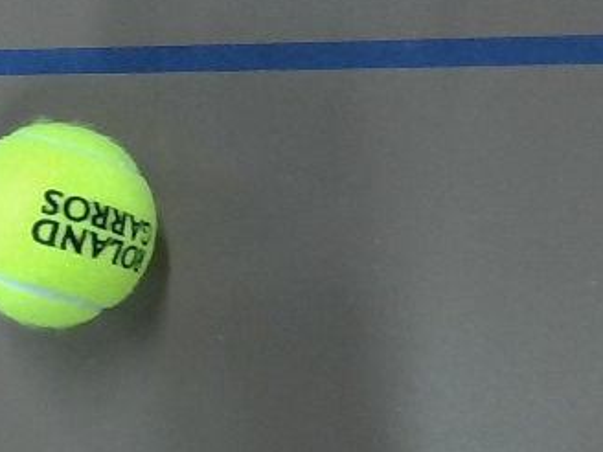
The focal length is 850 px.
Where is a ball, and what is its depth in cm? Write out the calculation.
Position in the image: (54, 226)
Edges: (5, 136), (100, 312)
Span in pixels = sqrt((100 - 5)^2 + (312 - 136)^2) = 200 px
True span ≈ 6.3 cm
Distance = focal length * true span / span in pixels = 850 * 6.3 / 200 = 26.8 cm
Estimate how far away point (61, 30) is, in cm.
31.7
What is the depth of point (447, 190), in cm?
29.8
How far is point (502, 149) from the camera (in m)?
0.295
